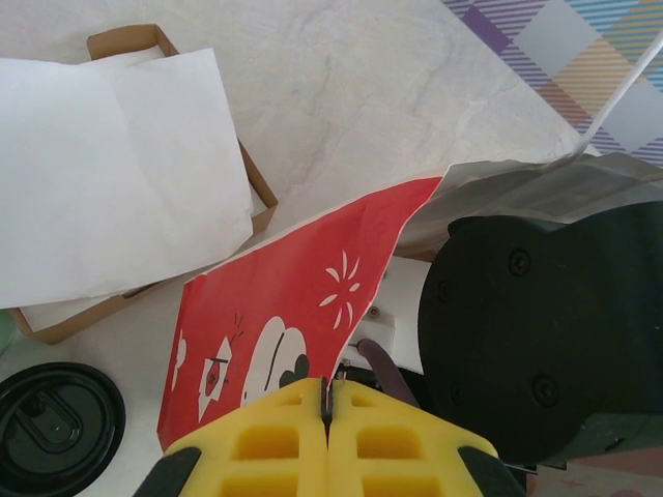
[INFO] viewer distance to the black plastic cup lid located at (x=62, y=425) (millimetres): 287
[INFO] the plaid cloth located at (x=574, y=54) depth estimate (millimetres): 608
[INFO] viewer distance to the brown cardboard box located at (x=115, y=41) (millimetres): 363
